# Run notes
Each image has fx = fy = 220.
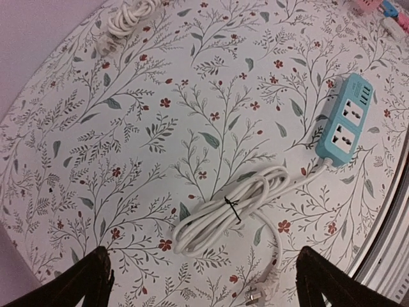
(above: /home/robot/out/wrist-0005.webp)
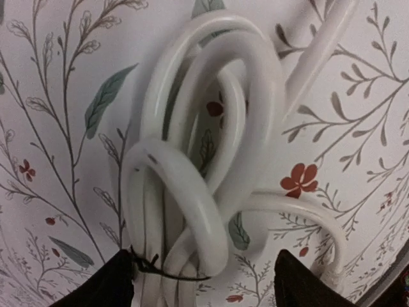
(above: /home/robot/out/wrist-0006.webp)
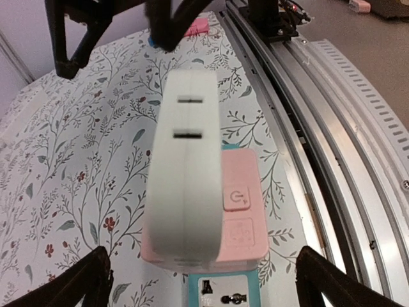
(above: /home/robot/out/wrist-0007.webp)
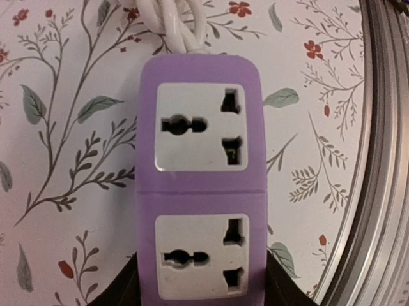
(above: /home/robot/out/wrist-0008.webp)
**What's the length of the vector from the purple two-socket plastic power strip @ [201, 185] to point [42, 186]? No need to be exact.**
approx 9 cm

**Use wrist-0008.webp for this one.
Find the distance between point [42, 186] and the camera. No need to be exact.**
Roughly 10 cm.

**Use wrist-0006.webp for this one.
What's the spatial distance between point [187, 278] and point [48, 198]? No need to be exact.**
Looks like 8 cm.

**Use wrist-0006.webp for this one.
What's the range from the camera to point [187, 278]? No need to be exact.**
9 cm.

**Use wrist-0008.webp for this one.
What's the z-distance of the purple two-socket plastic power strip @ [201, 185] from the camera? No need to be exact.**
I'd estimate 8 cm.

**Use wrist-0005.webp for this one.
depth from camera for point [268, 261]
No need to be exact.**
I'd estimate 26 cm.

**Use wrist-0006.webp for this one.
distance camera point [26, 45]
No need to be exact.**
About 6 cm from the camera.

